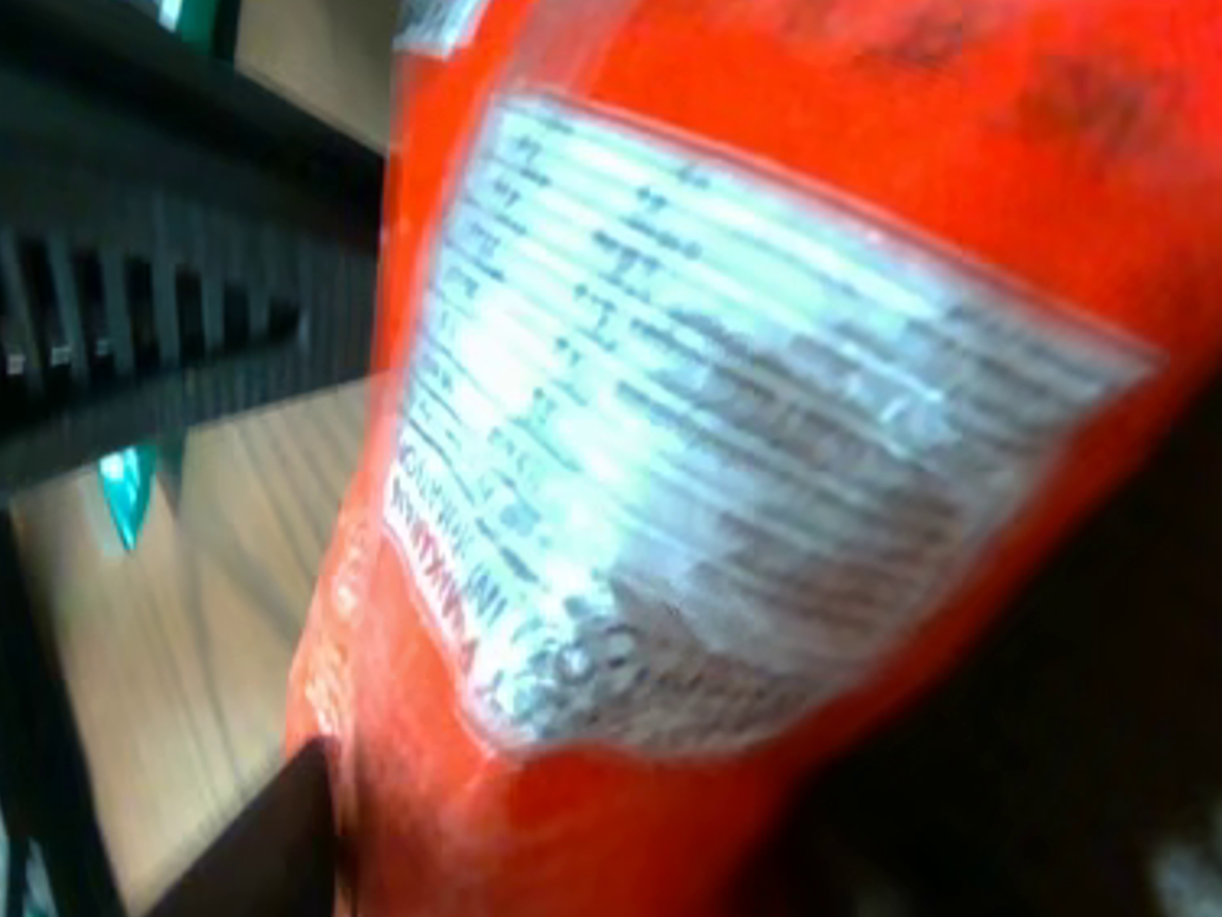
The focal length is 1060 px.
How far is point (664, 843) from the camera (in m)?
0.073
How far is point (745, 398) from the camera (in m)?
0.061
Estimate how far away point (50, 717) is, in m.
0.403
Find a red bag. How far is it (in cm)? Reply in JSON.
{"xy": [895, 138], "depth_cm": 5.5}
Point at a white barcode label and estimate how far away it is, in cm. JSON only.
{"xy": [745, 411], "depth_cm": 6.1}
